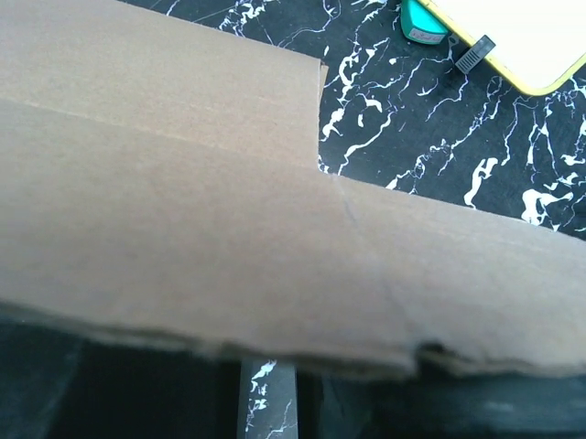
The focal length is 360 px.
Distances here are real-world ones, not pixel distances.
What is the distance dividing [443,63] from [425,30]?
0.035 m

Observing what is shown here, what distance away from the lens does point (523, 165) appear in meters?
0.309

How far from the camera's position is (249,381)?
240 millimetres

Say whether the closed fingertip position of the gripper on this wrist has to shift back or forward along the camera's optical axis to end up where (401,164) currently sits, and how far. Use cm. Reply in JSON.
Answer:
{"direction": "forward", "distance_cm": 14.3}

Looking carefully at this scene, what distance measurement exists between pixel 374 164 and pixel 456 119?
90mm

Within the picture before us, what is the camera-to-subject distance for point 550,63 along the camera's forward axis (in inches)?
11.27

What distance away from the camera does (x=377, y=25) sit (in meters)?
0.320

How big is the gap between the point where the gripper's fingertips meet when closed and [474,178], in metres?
0.225

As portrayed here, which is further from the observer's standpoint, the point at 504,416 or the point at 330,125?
the point at 330,125

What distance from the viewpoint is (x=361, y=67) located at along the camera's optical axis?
30.7cm

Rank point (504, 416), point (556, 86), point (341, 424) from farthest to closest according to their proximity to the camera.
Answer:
1. point (556, 86)
2. point (341, 424)
3. point (504, 416)

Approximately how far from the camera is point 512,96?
0.324 metres

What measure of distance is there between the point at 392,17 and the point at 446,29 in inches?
1.96

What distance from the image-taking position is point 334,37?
1.017ft

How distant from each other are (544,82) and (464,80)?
0.061 meters

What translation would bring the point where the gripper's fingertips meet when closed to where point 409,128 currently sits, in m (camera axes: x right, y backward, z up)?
(0.105, -0.152, 0.096)

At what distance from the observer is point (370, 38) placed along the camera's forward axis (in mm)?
315

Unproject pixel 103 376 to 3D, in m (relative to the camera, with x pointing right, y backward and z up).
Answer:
(-0.019, -0.036, -0.016)

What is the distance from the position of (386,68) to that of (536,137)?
147mm

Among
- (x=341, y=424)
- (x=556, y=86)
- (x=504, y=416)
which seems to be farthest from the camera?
(x=556, y=86)

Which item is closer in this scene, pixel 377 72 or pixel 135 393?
pixel 135 393

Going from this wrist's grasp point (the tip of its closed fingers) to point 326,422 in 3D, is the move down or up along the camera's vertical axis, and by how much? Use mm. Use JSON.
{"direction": "down", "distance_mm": 23}

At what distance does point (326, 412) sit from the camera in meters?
0.068

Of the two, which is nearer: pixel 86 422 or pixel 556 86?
pixel 86 422

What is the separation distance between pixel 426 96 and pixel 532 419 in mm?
323

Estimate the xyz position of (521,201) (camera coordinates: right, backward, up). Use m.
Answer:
(0.192, -0.301, 0.018)

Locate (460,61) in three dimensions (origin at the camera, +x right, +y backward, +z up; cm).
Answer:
(13.6, -29.1, 13.2)
